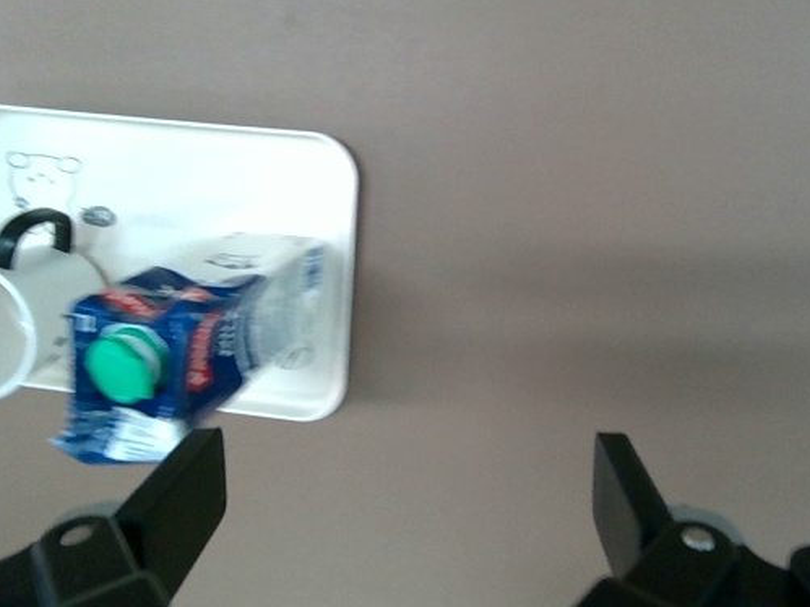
Robot, is the milk at (163, 354) under 30 centimeters from your finger tips? Reply YES or NO. YES
